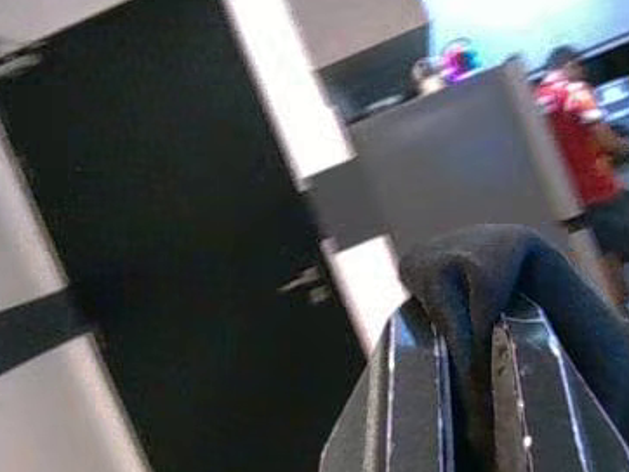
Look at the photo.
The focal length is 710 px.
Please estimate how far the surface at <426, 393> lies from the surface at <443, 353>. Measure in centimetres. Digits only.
1.1
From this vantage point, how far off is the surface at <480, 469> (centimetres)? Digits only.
8.1
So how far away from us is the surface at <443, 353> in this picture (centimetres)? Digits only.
9.1
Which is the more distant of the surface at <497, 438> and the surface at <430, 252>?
surface at <430, 252>
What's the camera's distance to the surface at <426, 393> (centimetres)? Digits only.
8.1
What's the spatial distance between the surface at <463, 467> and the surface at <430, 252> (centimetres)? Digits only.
3.5
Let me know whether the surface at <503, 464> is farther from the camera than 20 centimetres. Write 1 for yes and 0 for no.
0
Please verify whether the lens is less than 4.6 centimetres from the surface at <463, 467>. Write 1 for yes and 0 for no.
0
